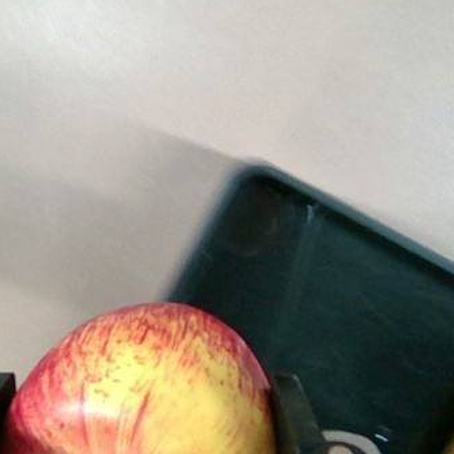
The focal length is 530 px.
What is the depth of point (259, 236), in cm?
32.9
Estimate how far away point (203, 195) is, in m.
0.332
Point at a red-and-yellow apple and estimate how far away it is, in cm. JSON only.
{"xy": [141, 426], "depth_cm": 11.9}
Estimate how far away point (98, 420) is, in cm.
12.0
